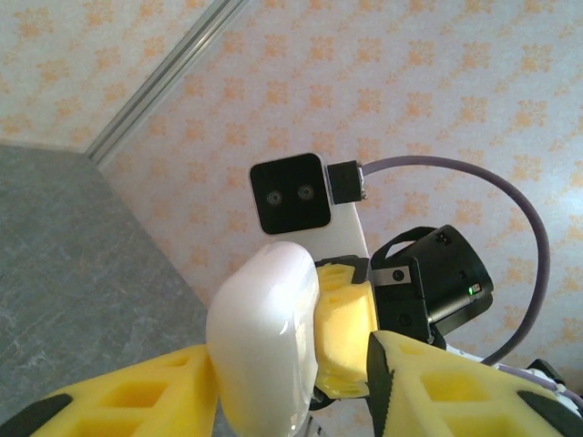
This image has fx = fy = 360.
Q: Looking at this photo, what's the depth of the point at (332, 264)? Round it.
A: Approximately 7in
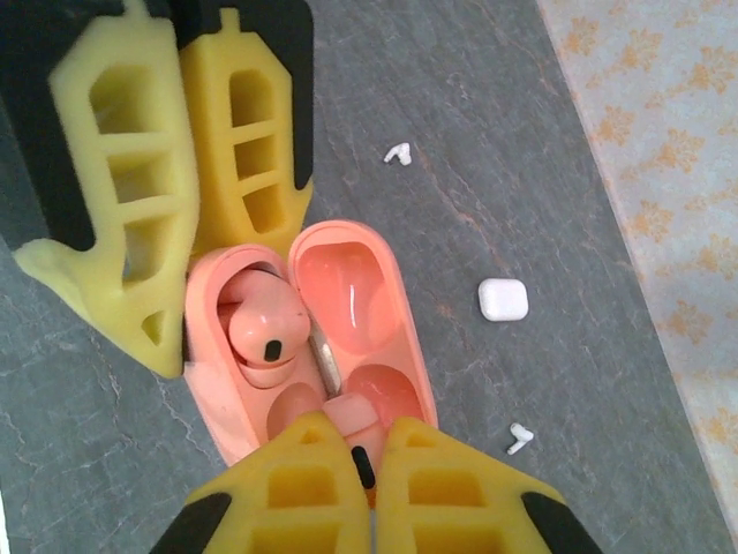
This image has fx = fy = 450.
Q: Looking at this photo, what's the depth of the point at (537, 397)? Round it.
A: Approximately 19in
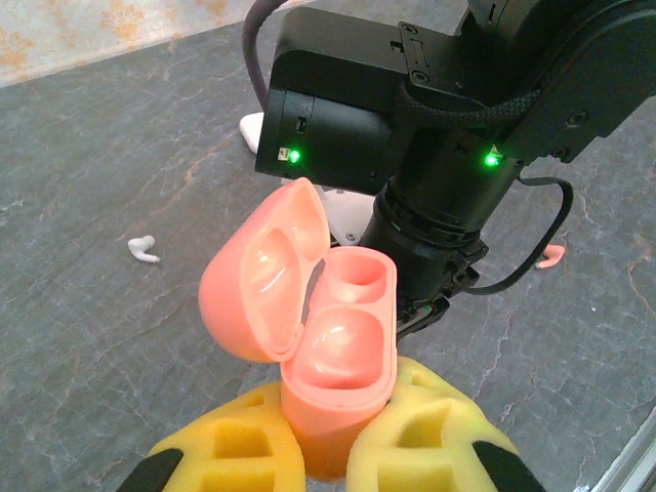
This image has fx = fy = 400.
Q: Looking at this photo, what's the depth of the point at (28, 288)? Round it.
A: Approximately 13in
